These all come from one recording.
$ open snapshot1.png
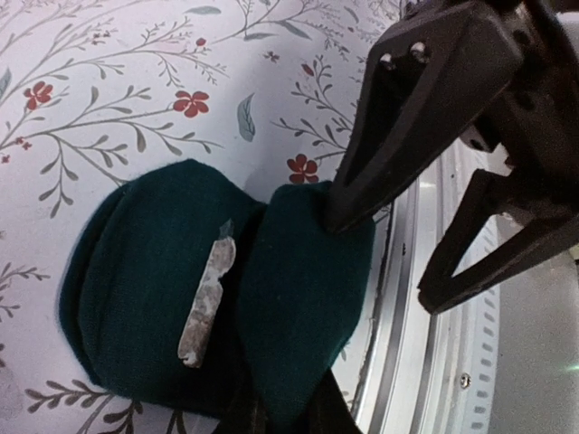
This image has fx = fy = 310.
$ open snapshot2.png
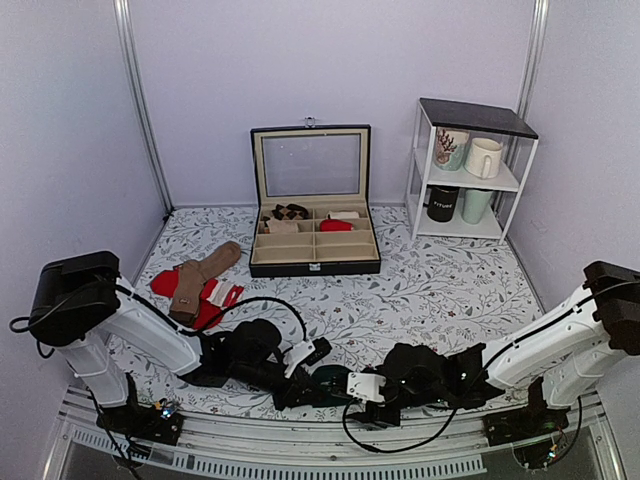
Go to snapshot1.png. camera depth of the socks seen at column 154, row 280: 3.5 inches
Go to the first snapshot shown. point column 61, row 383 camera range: 2.8 inches
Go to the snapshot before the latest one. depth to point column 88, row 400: 2.9 inches
